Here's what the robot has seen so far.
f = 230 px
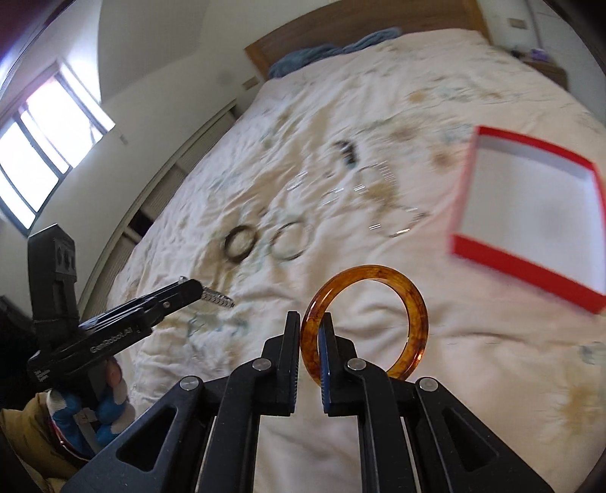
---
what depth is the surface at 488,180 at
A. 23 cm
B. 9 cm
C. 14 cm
A. 23 cm
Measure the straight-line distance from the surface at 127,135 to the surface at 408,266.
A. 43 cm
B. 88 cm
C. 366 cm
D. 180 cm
D. 180 cm
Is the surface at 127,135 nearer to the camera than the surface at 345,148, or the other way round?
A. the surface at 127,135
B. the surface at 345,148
B. the surface at 345,148
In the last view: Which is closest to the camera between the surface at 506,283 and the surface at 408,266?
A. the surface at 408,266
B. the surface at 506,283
B. the surface at 506,283
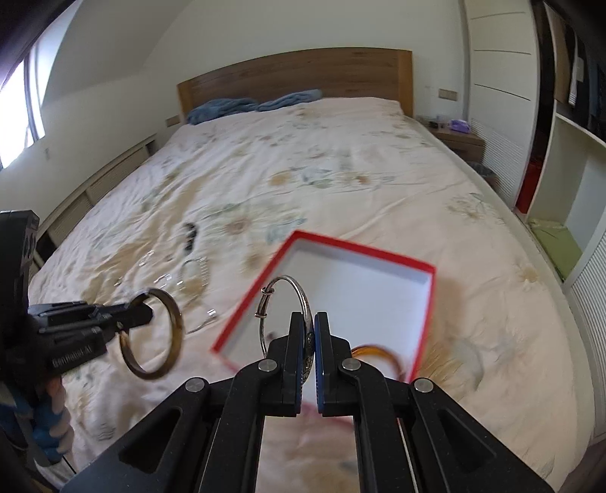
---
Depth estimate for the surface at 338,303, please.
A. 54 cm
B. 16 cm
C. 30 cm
C. 30 cm
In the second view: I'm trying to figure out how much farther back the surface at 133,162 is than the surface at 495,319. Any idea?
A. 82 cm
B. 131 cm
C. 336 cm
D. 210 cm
B. 131 cm
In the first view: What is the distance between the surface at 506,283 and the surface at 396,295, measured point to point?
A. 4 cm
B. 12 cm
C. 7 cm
B. 12 cm
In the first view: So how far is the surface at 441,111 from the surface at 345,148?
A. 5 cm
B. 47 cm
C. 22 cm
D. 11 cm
C. 22 cm
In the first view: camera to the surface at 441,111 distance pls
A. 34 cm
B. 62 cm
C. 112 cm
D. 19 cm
A. 34 cm
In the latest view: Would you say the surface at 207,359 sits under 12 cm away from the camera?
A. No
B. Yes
A. No
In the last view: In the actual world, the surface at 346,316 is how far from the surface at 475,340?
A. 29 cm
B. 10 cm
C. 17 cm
C. 17 cm
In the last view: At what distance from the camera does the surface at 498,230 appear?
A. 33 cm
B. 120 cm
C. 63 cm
A. 33 cm
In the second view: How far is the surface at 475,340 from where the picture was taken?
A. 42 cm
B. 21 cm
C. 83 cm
B. 21 cm
